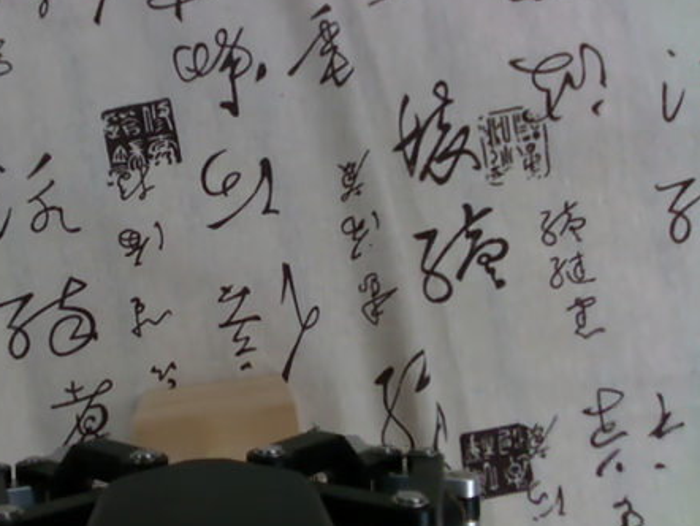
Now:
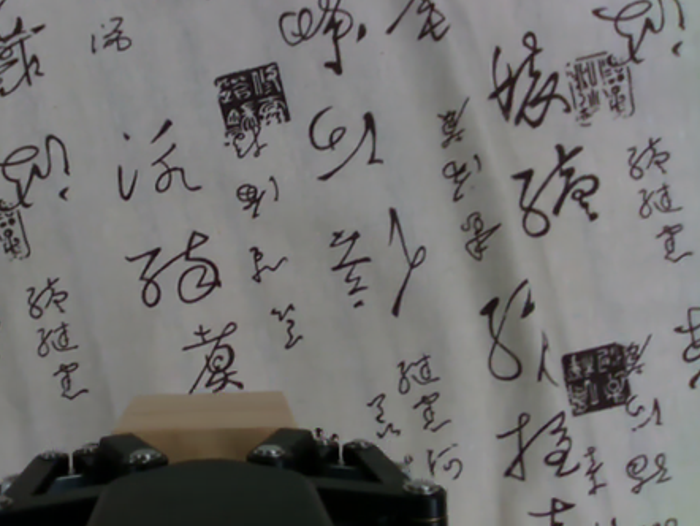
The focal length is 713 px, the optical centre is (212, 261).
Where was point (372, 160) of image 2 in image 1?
[267, 210]
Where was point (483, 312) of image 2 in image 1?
[378, 382]
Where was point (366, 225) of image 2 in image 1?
[257, 281]
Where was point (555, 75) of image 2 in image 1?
[465, 129]
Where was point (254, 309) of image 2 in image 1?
[132, 366]
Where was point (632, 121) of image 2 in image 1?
[547, 182]
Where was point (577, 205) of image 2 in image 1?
[482, 270]
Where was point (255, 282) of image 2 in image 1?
[135, 337]
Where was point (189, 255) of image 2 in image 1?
[63, 304]
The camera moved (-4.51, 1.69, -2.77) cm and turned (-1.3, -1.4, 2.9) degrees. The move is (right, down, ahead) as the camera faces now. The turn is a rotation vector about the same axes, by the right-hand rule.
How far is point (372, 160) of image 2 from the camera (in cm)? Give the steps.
In image 1: (267, 210)
Lens distortion: small
Without the rotation = (267, 210) rotated by (1.3, 1.4, -2.9) degrees = (282, 190)
Disparity in x = 282 - 372 = -90 px
Pixels from centre = 282 - 212 = 70 px
Depth = (focal length * move right - pixels from centre * move ahead) / disparity = (713 * (-4.51) - 70 * (-2.77)) / (-90) = (-3215.63 - (-193.9)) / (-90) = -3021.73 / (-90) = 33.6 cm
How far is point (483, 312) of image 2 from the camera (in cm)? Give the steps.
In image 1: (378, 382)
Lens distortion: small
Without the rotation = (378, 382) rotated by (1.3, 1.4, -2.9) degrees = (401, 357)
Disparity in x = 401 - 483 = -82 px
Pixels from centre = 401 - 212 = 189 px
Depth = (focal length * move right - pixels from centre * move ahead) / disparity = (713 * (-4.51) - 189 * (-2.77)) / (-82) = (-3215.63 - (-523.53)) / (-82) = -2692.1 / (-82) = 32.8 cm
